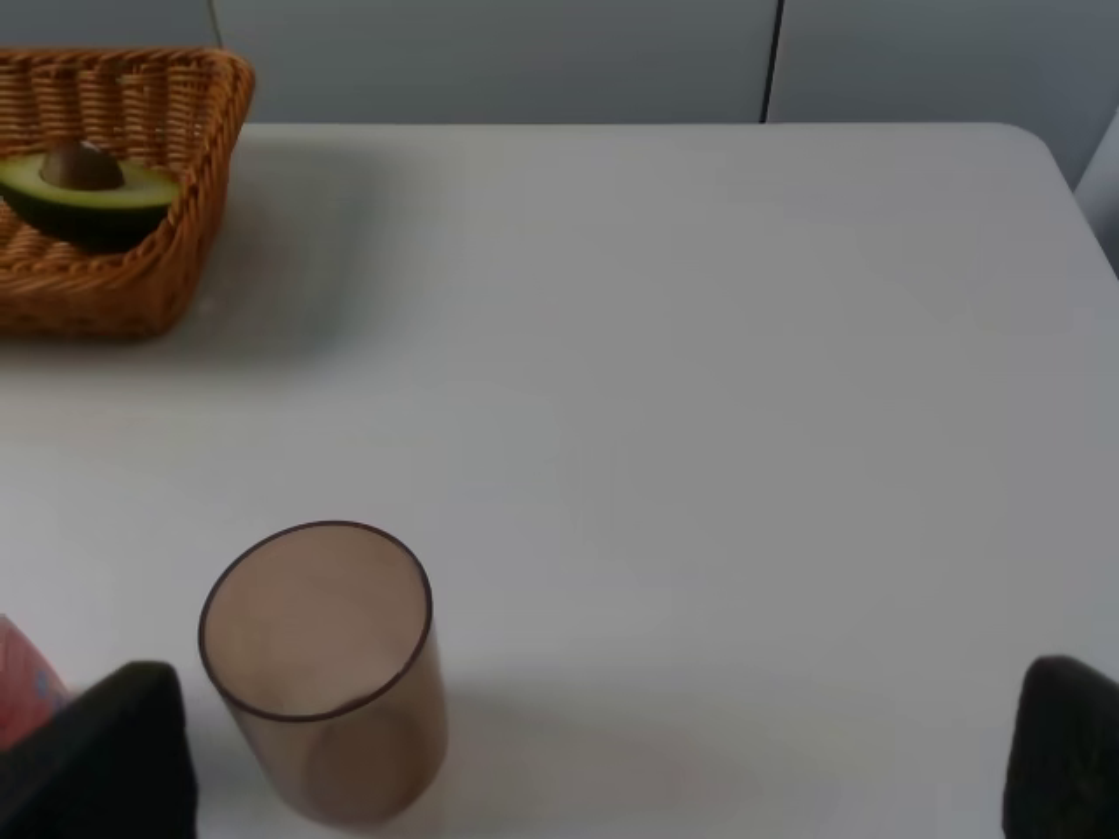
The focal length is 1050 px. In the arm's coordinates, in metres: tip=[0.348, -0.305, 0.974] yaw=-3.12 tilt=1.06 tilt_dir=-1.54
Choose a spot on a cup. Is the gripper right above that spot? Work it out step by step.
Cup: pixel (324, 673)
Spot straight below the gripper: below the image
Error right in the image ≈ -0.094 m
Error up in the image ≈ 0.114 m
Image right, in the arm's axes = (cos(yaw), sin(yaw)) = (cos(-3.12), sin(-3.12)) = (-1.000, -0.022)
Image up, in the arm's axes = (-sin(yaw), cos(yaw)) = (0.022, -1.000)
Move = error right × image right + error up × image up = -0.094 × (-1.000, -0.022) + 0.114 × (0.022, -1.000) = (0.097, -0.112) m
Goal = tip + move = (0.348, -0.305) + (0.097, -0.112) = (0.445, -0.417) m
Length of the move = √(0.097² + (-0.112)²) = 0.148 m
Lined up (within 0.02 m)? 0.148 ≥ 0.02, so no
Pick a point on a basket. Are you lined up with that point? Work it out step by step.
Basket: pixel (175, 263)
Spot straight below the gripper: below the image
Error right in the image ≈ -0.183 m
Error up in the image ≈ 0.311 m
Image right, in the arm's axes = (cos(yaw), sin(yaw)) = (cos(-3.12), sin(-3.12)) = (-1.000, -0.022)
Image up, in the arm's axes = (-sin(yaw), cos(yaw)) = (0.022, -1.000)
Move = error right × image right + error up × image up = -0.183 × (-1.000, -0.022) + 0.311 × (0.022, -1.000) = (0.190, -0.307) m
Goal = tip + move = (0.348, -0.305) + (0.190, -0.307) = (0.538, -0.612) m
Length of the move = √(0.190² + (-0.307)²) = 0.361 m
Lined up (within 0.02 m)? 0.361 ≥ 0.02, so no
